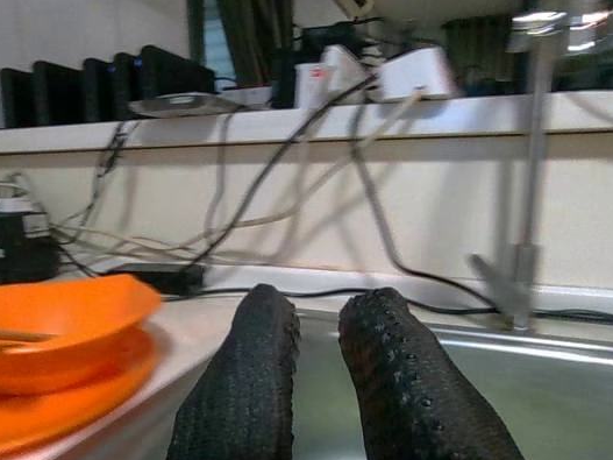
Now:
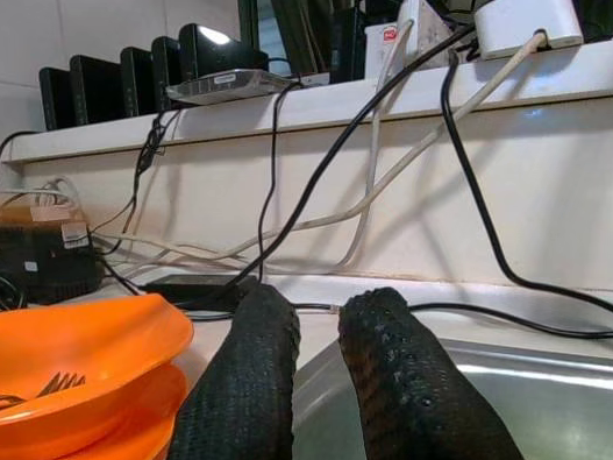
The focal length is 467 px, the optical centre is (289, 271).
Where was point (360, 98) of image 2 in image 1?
[292, 123]
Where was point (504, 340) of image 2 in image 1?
hidden
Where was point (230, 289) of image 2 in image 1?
[182, 276]
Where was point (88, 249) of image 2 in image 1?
[50, 239]
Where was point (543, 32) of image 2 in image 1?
[424, 88]
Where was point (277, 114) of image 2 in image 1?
[225, 131]
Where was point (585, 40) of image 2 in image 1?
[452, 96]
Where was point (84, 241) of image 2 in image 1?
[45, 232]
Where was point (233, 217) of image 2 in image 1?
[184, 214]
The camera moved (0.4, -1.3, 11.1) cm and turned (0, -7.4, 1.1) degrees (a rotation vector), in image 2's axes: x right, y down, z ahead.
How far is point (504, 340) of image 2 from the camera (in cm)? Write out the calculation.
Match in image 1: hidden, so can't triangulate
Depth by eye ≈ 40.8 cm
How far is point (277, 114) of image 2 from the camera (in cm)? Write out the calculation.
Match in image 1: (225, 131)
Lens distortion: small
Without the rotation = (225, 131) rotated by (0, 7.4, -1.1) degrees = (283, 133)
Parallax in y = 133 - 114 = 19 px
Pixels from centre = 133 - 271 = -138 px
Depth = (focal length * move down - pixels from centre * move ahead) / parallax = (467 * (-1.3) - (-138) * 11.1) / 19 = (-607.1 - (-1531.8)) / 19 = 924.7 / 19 = 48.7 cm
